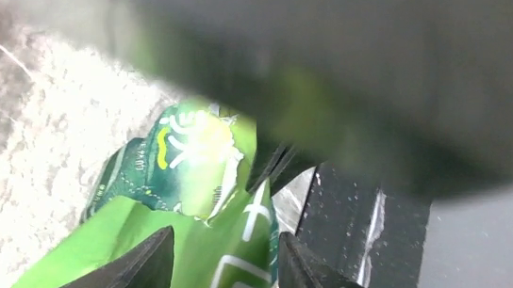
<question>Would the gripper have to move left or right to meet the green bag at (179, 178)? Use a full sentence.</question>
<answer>To reach the green bag at (179, 178), the hand has to go left.</answer>
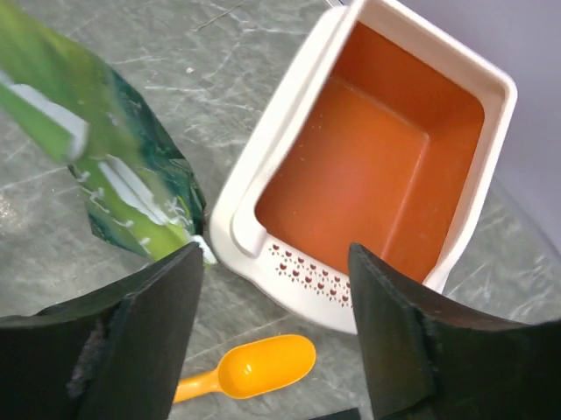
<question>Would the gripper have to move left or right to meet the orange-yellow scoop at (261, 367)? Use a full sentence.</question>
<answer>To reach the orange-yellow scoop at (261, 367), the hand has to go left.</answer>
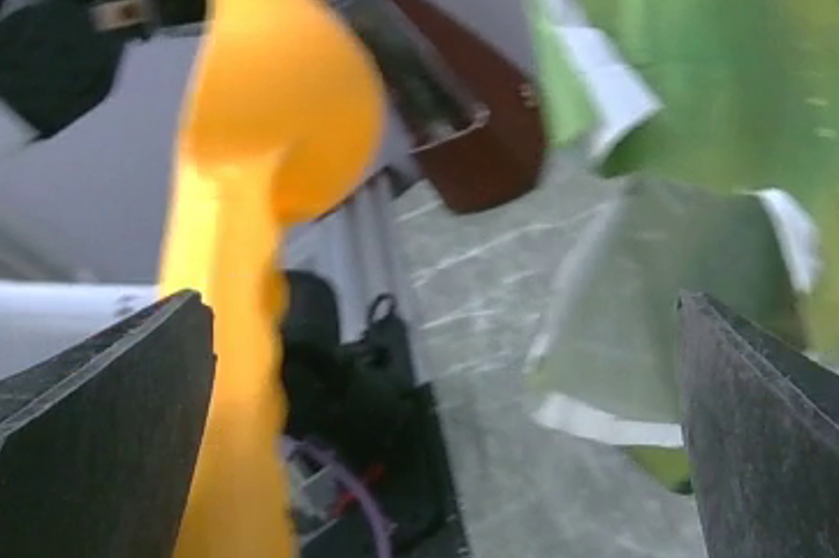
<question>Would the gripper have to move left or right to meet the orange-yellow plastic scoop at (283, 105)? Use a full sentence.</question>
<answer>To reach the orange-yellow plastic scoop at (283, 105), the hand has to go left.</answer>
